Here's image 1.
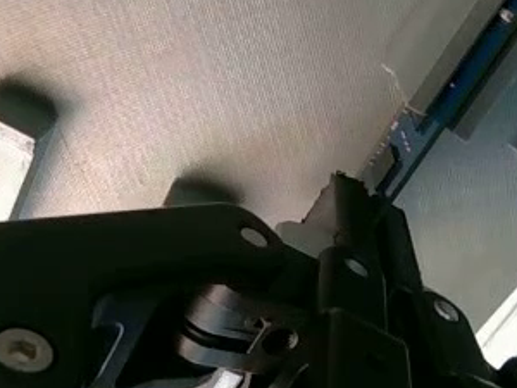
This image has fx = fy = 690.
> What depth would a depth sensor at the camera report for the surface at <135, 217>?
10.9 cm
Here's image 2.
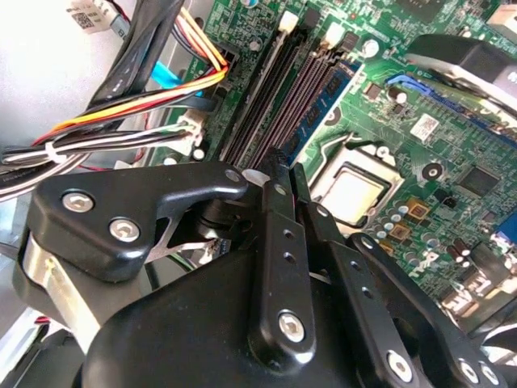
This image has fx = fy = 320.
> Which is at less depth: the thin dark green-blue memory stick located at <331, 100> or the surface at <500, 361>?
the thin dark green-blue memory stick located at <331, 100>
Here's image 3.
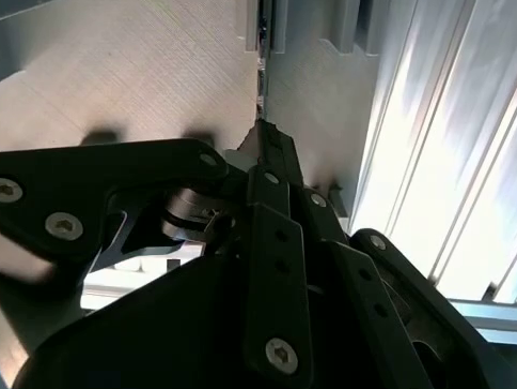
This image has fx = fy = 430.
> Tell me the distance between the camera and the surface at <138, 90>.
18.9 cm
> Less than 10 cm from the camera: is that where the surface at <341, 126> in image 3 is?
no
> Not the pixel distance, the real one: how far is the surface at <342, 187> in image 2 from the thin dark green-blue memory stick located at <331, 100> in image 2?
6.2 cm
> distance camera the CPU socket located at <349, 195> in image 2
19.8 cm
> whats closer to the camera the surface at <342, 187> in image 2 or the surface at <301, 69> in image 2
the surface at <301, 69> in image 2
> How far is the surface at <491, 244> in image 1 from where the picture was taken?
17.0 cm
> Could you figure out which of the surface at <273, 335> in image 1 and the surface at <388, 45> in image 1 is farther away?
the surface at <388, 45> in image 1
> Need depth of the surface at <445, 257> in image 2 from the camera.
22.8 cm
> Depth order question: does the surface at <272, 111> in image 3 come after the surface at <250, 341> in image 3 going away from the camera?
yes
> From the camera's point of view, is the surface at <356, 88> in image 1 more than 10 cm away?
yes
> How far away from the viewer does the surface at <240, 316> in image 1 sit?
11.2 cm
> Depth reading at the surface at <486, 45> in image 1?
12.6 cm
